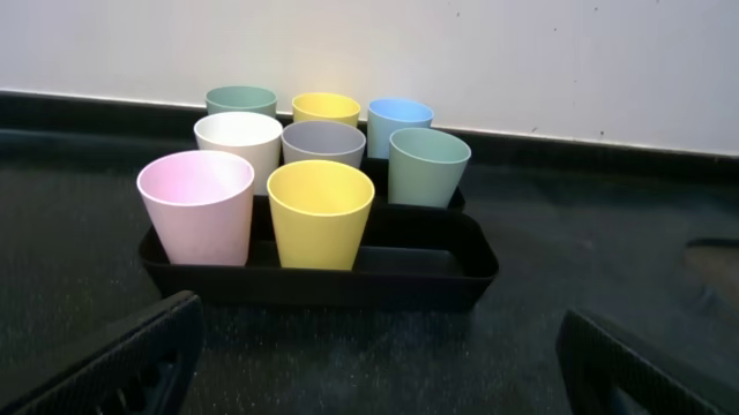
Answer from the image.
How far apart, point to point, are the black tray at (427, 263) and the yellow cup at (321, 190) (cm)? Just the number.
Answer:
12.1
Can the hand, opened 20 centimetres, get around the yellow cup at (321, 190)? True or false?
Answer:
True
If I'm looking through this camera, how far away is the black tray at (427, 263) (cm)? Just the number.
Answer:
33.9
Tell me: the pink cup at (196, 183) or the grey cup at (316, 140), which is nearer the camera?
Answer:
pink cup
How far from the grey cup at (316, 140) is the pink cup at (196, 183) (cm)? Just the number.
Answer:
12.3
